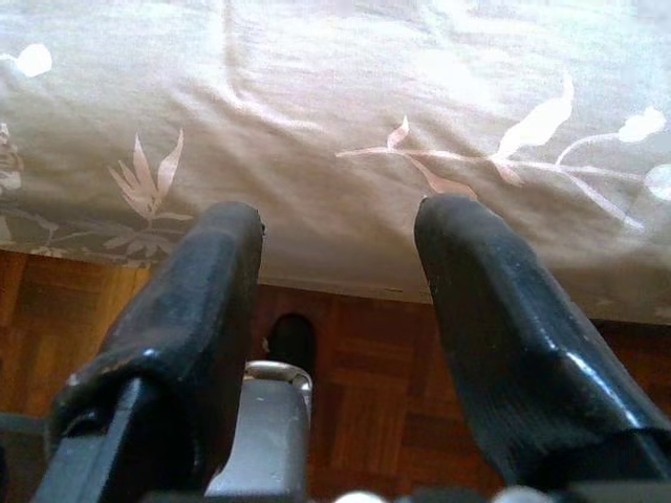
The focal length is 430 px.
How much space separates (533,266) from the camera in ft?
0.215

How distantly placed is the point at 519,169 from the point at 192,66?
0.204 m

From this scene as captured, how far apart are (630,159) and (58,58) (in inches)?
13.49

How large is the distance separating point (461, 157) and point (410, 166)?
31 millimetres

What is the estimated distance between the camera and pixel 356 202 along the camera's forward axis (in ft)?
0.896

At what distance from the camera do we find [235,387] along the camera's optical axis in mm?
71

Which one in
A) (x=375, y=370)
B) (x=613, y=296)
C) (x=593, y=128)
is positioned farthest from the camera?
(x=375, y=370)

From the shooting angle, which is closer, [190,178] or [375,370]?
[190,178]

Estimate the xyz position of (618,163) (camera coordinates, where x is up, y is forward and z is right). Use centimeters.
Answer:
(4.8, 24.4, 16.6)

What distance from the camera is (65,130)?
0.261 m

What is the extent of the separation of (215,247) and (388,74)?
0.682 feet

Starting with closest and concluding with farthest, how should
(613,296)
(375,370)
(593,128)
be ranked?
(593,128) → (613,296) → (375,370)

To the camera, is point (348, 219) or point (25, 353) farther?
point (25, 353)

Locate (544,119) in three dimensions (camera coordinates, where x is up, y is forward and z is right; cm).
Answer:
(7.3, 24.2, 12.2)

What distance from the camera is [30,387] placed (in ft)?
2.284

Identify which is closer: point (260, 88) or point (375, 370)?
point (260, 88)

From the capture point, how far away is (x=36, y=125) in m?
0.261

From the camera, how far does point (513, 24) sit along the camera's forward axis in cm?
24.4

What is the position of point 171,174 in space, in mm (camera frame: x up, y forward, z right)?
(47, 273, -105)

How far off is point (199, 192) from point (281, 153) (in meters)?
0.063

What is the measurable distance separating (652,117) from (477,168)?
0.102m

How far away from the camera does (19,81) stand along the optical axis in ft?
0.829

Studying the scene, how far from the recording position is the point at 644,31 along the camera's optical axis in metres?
0.243
